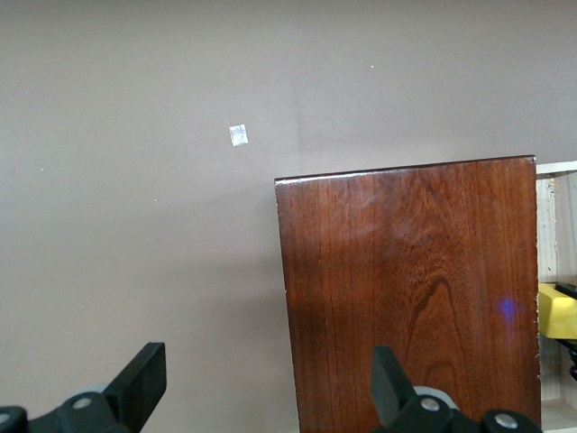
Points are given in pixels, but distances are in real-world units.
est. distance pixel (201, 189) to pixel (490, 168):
39.7 cm.
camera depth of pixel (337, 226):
34.5 cm.
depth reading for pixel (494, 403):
36.5 cm.
